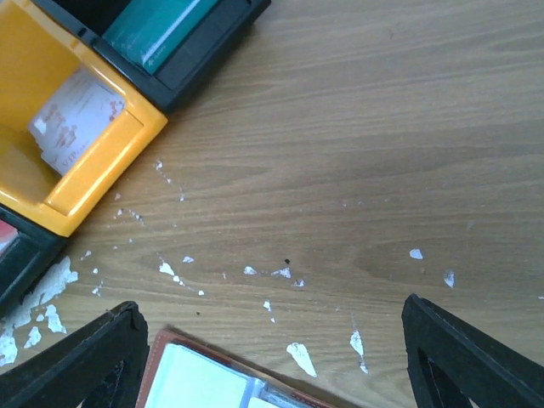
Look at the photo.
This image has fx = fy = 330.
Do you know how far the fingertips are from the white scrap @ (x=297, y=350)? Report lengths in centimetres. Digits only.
11.9

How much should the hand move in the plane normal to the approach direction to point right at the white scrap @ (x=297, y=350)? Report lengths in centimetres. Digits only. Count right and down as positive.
[1.4, 9.5]

